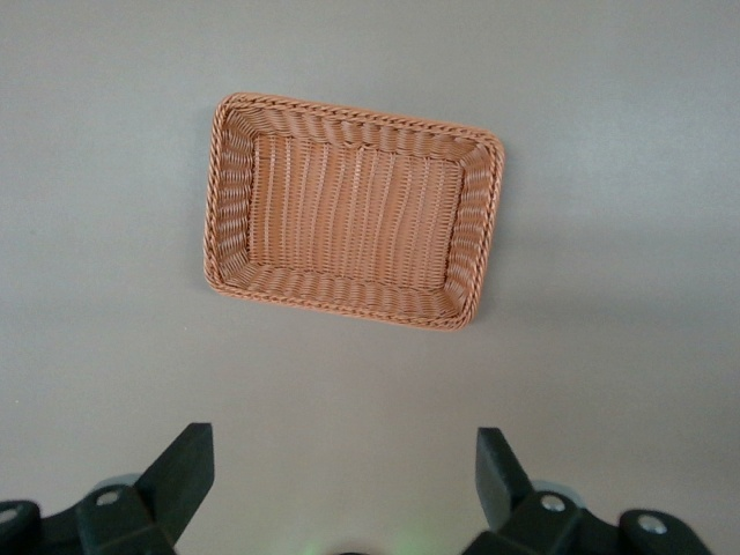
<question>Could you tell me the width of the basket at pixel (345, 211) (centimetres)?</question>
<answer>Best guess: 24.3 centimetres.</answer>
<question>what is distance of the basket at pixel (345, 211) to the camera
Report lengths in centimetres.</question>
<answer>That's 59.5 centimetres.</answer>
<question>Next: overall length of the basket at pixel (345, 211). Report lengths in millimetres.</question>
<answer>344 millimetres.</answer>
